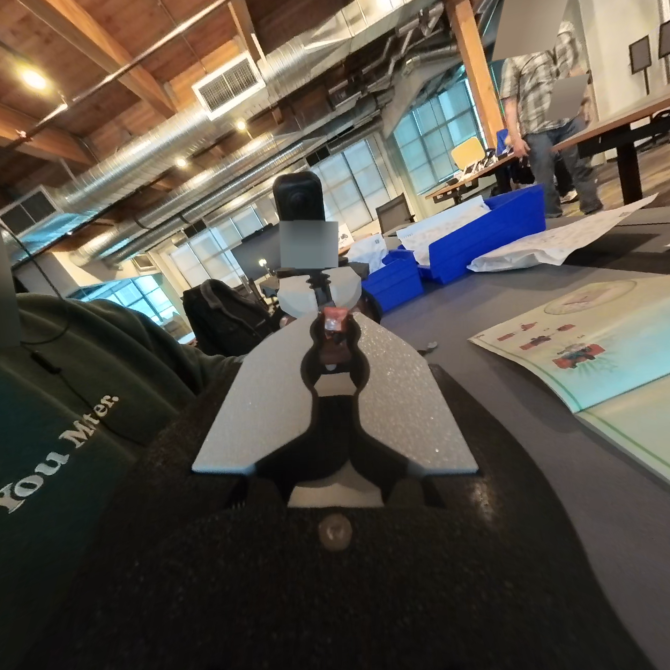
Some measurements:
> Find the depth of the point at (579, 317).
Roughly 29.9 cm.
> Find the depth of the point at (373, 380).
Roughly 8.8 cm.
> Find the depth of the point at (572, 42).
Roughly 207.4 cm.
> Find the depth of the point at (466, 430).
Roughly 7.2 cm.
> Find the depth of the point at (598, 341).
Roughly 25.0 cm.
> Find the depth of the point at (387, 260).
Roughly 81.3 cm.
